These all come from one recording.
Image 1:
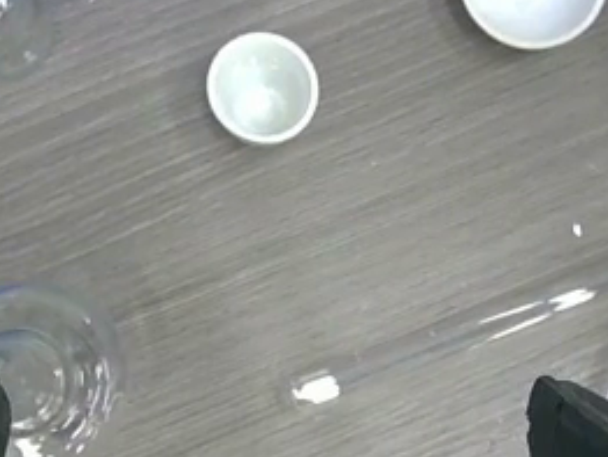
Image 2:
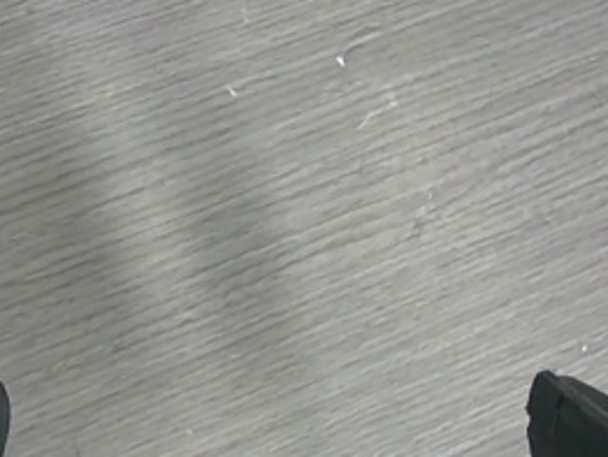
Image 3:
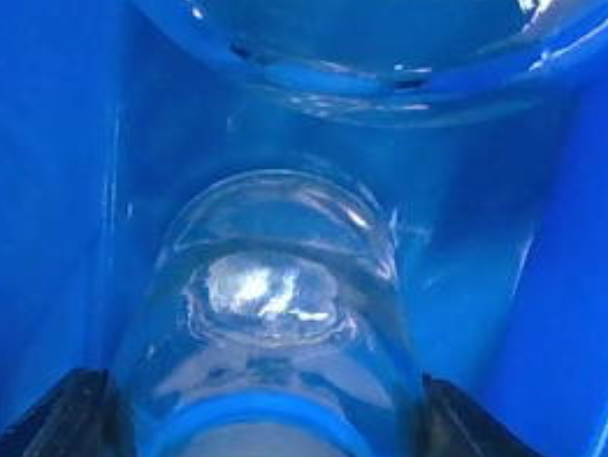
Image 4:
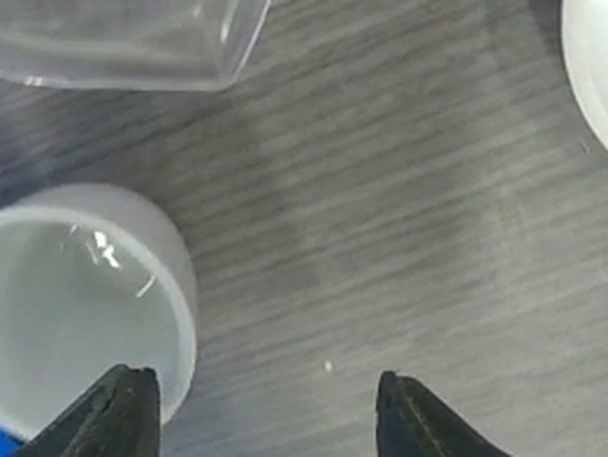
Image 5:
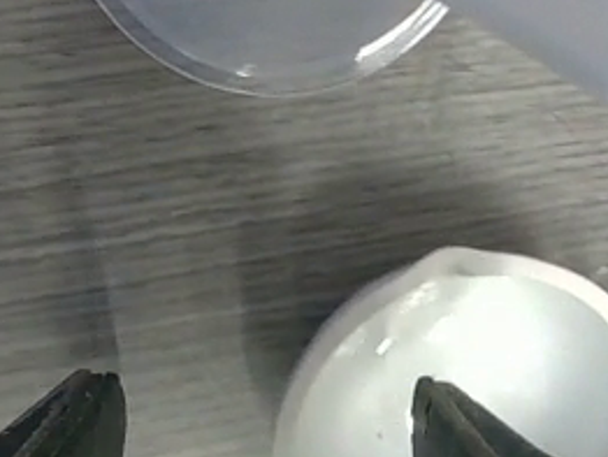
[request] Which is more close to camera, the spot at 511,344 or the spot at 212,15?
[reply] the spot at 212,15
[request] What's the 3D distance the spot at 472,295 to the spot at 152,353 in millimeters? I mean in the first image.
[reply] 143 millimeters
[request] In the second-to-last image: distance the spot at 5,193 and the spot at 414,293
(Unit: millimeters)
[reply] 84 millimeters
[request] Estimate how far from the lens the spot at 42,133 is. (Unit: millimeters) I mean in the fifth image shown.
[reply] 136 millimeters
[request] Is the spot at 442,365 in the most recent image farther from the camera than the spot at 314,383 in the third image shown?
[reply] yes
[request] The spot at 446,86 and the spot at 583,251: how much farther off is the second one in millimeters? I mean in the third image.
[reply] 34 millimeters
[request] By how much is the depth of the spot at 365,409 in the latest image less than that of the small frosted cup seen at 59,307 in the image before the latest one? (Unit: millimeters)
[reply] 25 millimeters
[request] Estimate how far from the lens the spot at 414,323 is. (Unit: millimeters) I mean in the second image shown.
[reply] 288 millimeters
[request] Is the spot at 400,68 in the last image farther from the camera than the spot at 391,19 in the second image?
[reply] no
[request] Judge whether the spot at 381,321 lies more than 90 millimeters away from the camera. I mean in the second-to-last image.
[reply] yes
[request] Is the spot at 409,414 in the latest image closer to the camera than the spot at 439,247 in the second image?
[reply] yes
